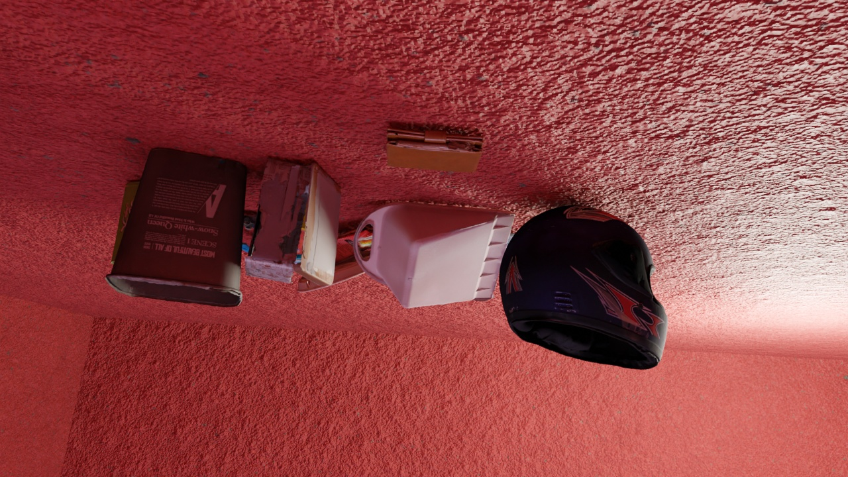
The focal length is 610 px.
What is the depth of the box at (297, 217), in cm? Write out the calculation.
Opposite edges: (288, 161), (288, 282)
Actual span ≈ 19.7 cm
Apparent span = 282 - 161 = 121 px
Distance from the camera = focal length · actual span / apparent span = 610 · 19.7 / 121 = 99.3 cm
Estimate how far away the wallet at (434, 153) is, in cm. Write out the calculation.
Opposite edges: (386, 146), (481, 153)
Actual span ≈ 13.4 cm
Apparent span = √((481 - 386)² + (153 - 146)²) = 95 px
Distance from the camera = focal length · actual span / apparent span = 610 · 13.4 / 95 = 86.0 cm
